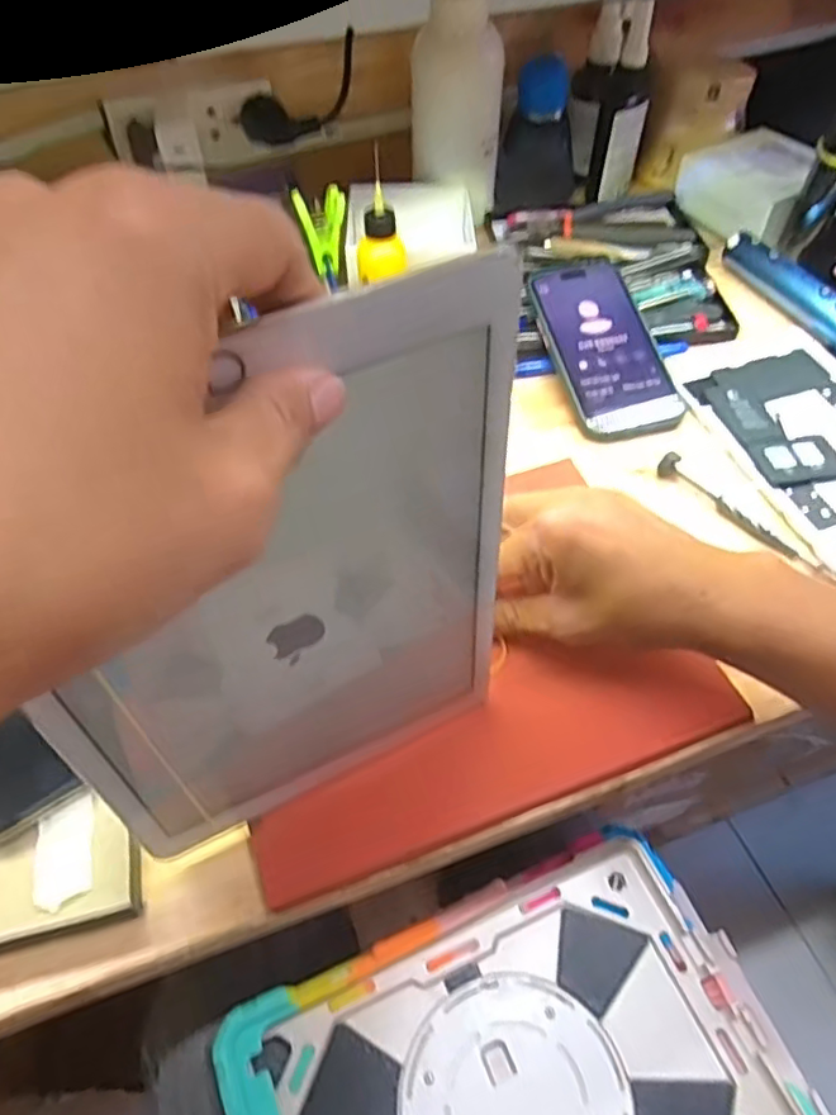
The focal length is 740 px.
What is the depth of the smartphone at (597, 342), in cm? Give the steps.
Edge pixels: (562, 267), (640, 436)
Real size parallel to the image plane ≈ 13.5 cm
Apparent size = √((640 − 562)² + (436 − 267)²) = 186 px
Distance from the camera = focal length × real size ÷ apparent size = 740 × 13.5 ÷ 186 = 53.7 cm
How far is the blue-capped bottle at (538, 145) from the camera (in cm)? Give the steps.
Edge pixels: (535, 57), (535, 210)
Real size parallel to the image plane ≈ 13.3 cm
Apparent size = 210 − 57 = 153 px
Distance from the camera = focal length × real size ÷ apparent size = 740 × 13.3 ÷ 153 = 64.3 cm
